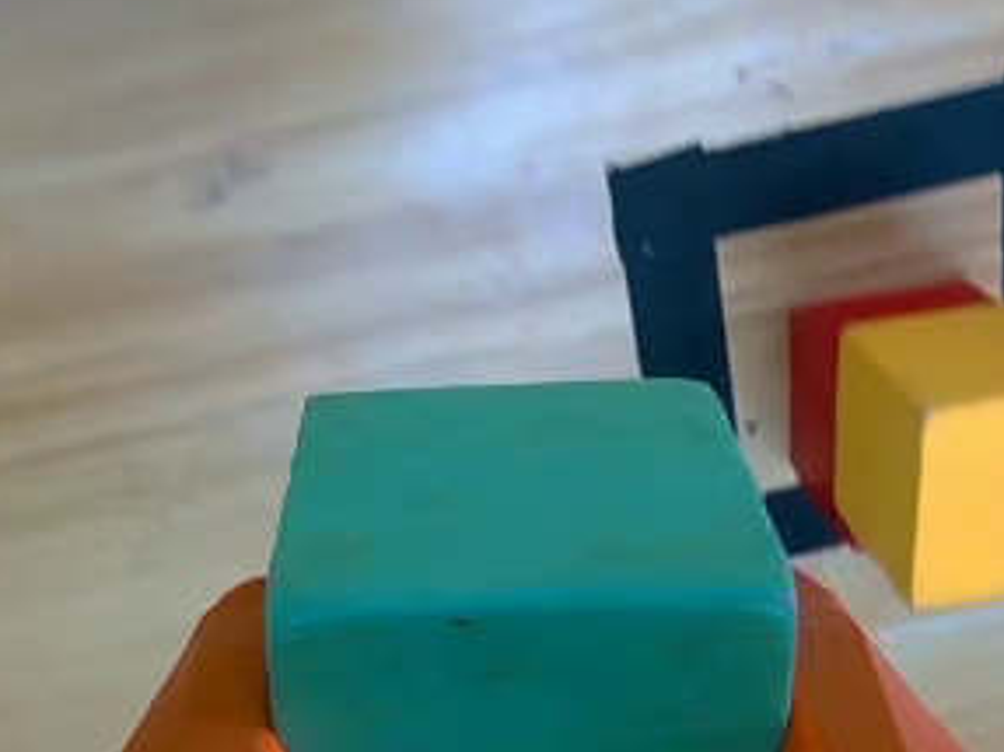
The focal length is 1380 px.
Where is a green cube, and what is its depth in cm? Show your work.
Position in the image: (526, 641)
Endpoints: (272, 689), (796, 669)
Size in pixels = √((796 − 272)² + (689 − 669)²) = 524 px
Physical size ≈ 4.1 cm
Distance = focal length × physical size ÷ size in pixels = 1380 × 4.1 ÷ 524 = 10.8 cm
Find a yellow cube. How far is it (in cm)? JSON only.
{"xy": [998, 442], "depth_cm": 22.9}
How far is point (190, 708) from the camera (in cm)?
11.7
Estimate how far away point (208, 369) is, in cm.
29.7
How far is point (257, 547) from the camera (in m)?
0.319
